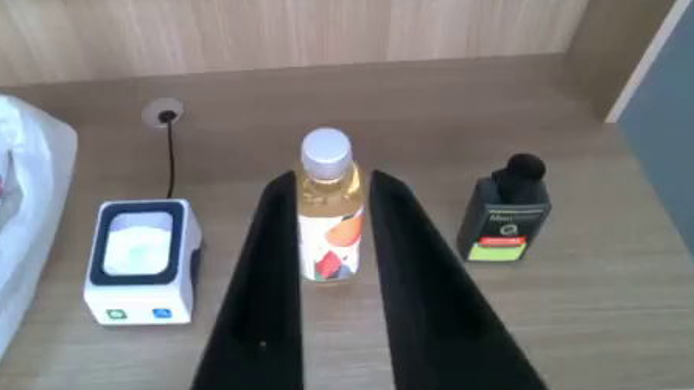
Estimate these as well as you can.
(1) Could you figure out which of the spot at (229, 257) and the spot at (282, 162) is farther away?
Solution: The spot at (282, 162) is further.
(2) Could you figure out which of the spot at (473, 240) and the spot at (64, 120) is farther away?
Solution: The spot at (64, 120) is further.
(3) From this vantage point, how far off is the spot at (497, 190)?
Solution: The spot at (497, 190) sits about 0.492 metres away.
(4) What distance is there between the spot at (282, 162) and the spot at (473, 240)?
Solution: Straight line: 0.244 metres.
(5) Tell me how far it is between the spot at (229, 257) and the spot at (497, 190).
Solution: It's about 0.278 metres.
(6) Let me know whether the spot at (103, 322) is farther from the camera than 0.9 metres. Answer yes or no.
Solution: No.
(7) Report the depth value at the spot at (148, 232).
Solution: Maybe 0.476 metres.
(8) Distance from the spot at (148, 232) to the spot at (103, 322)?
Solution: About 0.098 metres.
